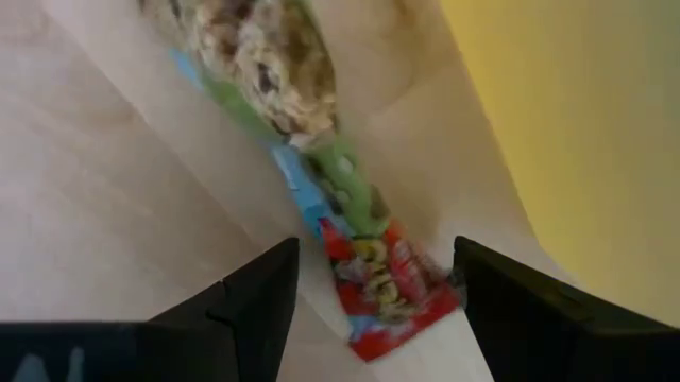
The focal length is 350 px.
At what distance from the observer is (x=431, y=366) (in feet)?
0.435

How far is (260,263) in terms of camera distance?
0.085 meters

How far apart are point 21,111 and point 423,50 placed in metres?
0.105

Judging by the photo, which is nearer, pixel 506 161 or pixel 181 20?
pixel 181 20

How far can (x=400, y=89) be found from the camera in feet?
0.320

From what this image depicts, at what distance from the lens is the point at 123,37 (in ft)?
0.273

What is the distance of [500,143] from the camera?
10.7 centimetres

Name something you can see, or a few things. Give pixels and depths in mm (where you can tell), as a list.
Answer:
- table [96,181]: 93 mm
- yellow tray [584,126]
- red-orange-silver bar [366,270]: 106 mm

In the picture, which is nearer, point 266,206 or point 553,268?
point 266,206

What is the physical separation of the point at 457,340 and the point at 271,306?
86mm

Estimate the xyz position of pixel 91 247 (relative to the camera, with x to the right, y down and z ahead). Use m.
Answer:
(-0.073, 0.016, 0.099)

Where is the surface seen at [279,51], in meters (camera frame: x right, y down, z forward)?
(-0.015, -0.035, 0.084)

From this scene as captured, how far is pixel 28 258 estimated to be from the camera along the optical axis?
3.84 inches

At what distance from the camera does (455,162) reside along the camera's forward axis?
107 millimetres

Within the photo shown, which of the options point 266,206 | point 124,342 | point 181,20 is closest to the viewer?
point 124,342

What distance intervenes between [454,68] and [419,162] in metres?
0.029

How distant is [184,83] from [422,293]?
0.092 m

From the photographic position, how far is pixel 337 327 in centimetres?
12.1
